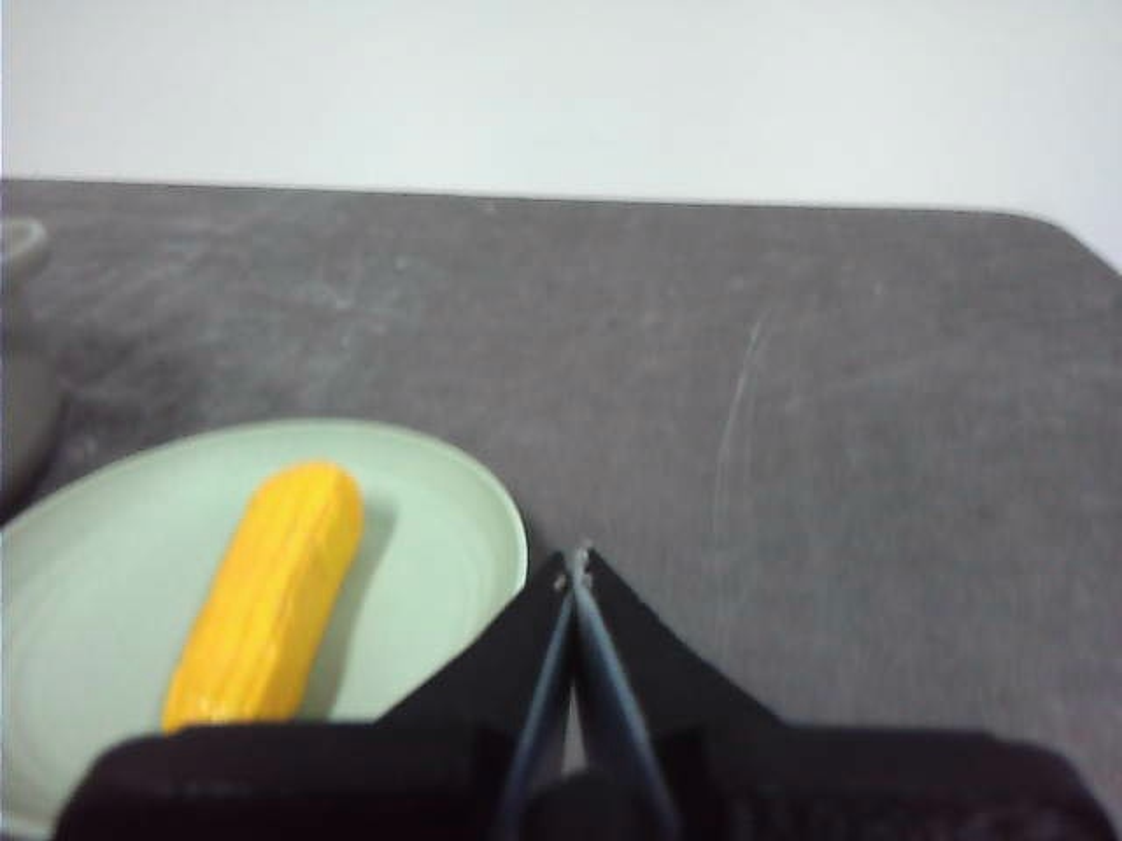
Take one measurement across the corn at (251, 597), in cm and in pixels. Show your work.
Actual size ≈ 3.9 cm
Opposite edges: (212, 583), (324, 624)
Size in the image = √((324 − 212)² + (624 − 583)²) = 119 px
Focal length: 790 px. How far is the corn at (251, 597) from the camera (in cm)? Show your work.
Depth = focal length × actual size ÷ size in the image = 790 × 3.9 ÷ 119 = 25.9 cm
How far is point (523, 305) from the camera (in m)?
0.55
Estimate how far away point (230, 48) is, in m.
0.74
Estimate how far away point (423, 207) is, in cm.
74.5
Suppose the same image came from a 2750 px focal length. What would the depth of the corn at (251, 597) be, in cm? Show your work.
Depth = focal length × actual size ÷ size in the image = 2750 × 3.9 ÷ 119 = 90.1 cm
